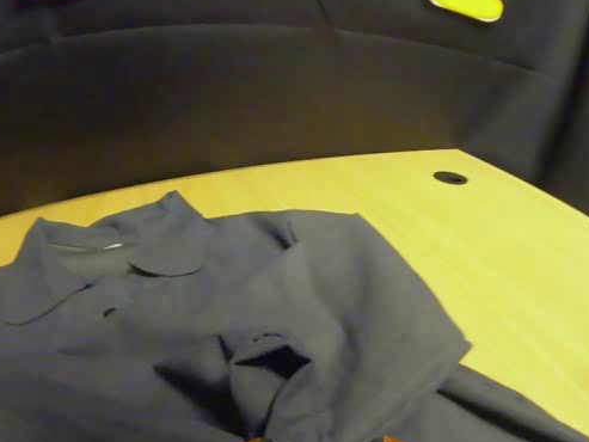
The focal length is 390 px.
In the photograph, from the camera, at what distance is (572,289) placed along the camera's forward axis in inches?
11.63

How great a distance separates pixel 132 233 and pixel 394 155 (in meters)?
0.425

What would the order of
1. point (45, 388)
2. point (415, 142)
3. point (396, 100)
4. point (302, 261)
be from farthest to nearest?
point (415, 142)
point (396, 100)
point (302, 261)
point (45, 388)

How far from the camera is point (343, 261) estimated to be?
32.5cm

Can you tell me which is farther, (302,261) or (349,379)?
(302,261)

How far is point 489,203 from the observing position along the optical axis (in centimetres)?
45.7

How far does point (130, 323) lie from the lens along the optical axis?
24.7cm

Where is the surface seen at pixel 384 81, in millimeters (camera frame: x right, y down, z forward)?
(124, -233, 512)

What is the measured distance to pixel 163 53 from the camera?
0.391 meters

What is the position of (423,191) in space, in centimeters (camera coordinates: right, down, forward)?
(16.8, -4.7, 48.1)

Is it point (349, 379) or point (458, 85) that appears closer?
point (349, 379)

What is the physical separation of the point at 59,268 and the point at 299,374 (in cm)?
26.8

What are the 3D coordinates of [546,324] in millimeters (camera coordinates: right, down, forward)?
(209, 90, 255)

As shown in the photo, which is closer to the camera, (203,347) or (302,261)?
(203,347)

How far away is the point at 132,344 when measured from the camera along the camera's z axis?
0.233 metres

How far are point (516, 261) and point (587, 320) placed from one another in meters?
0.105

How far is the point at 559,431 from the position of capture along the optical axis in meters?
0.147

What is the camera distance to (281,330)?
0.782 ft

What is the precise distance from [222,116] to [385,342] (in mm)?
381

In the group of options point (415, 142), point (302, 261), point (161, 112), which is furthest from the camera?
point (415, 142)

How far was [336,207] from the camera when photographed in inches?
17.20

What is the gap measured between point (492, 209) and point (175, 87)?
0.431m

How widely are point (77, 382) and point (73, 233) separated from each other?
0.221 m
